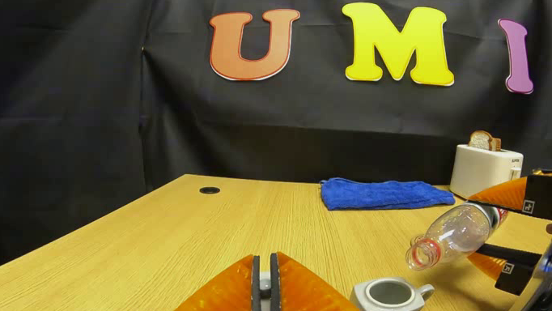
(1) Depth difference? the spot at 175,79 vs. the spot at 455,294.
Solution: 0.595 m
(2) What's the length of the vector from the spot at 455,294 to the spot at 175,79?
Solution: 0.965 m
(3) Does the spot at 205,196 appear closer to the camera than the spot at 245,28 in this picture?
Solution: Yes
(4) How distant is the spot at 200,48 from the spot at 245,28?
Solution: 0.176 m
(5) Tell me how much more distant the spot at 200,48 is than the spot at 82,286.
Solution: 0.605 m
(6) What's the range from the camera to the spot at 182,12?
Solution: 0.796 m
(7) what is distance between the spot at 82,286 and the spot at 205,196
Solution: 0.415 m
